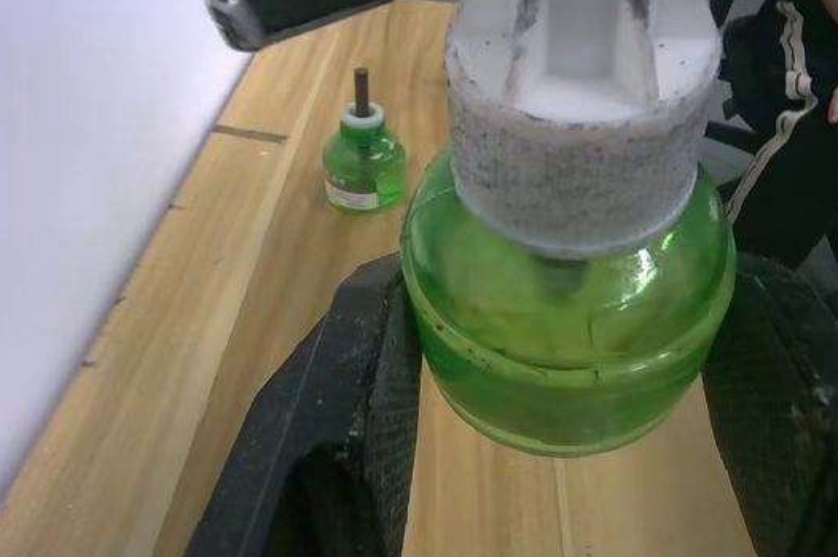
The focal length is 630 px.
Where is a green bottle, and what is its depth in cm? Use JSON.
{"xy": [563, 357], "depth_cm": 6.7}
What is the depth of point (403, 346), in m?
0.07
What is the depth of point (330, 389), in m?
0.06
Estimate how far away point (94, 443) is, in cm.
22.9
